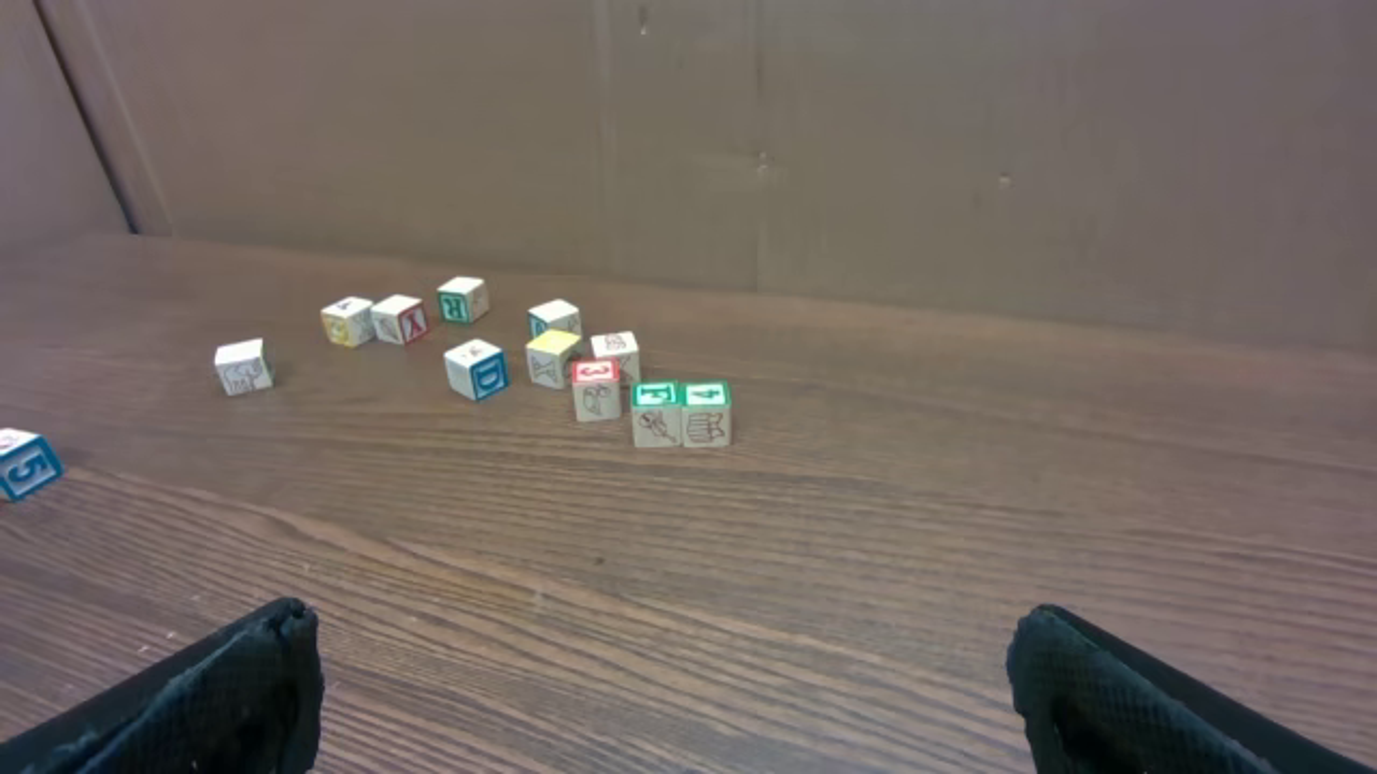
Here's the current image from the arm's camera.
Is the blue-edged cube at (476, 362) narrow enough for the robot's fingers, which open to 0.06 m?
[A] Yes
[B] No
A
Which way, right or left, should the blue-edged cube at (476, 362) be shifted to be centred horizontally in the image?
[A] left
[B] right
B
